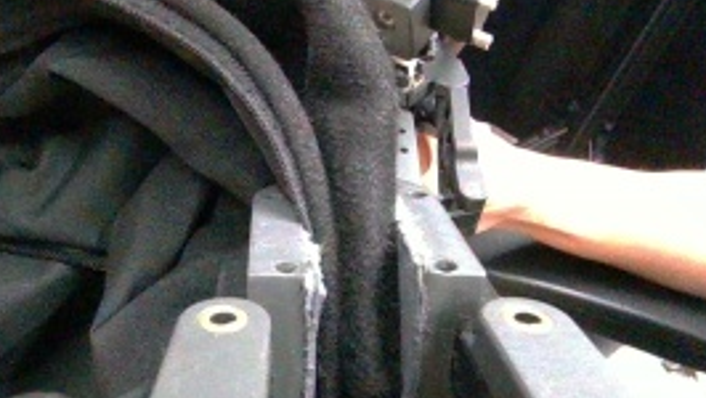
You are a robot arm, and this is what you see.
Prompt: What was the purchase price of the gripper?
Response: The purchase price of the gripper cannot be determined from the photo.

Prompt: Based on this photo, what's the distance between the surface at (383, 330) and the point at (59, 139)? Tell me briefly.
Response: The surface at (383, 330) and the point at (59, 139) are 0.108m apart.

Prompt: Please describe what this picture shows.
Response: The picture shows dark fabric between the grey jaws of a gripper, with a person's bare arm and another dark mechanical device visible on the right.

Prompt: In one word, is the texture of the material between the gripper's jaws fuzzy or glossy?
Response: Fuzzy

